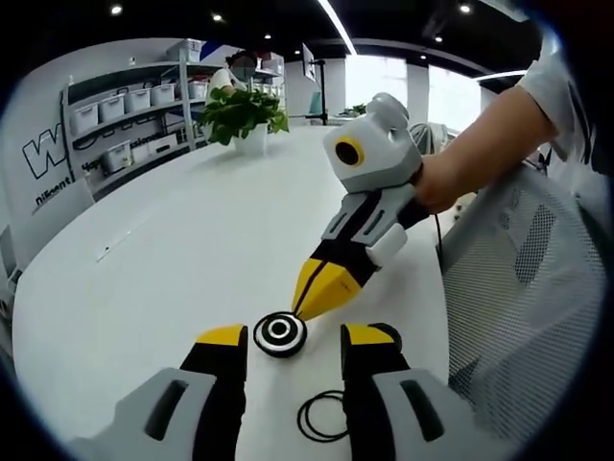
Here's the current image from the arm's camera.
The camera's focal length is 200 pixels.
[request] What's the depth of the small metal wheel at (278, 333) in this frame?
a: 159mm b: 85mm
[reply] a
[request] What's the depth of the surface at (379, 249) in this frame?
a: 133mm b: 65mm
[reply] a
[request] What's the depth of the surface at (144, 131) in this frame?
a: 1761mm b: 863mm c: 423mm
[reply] a
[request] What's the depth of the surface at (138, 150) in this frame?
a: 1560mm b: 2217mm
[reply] a
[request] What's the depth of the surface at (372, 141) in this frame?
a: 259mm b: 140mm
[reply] b
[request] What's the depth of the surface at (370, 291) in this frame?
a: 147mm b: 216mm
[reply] b
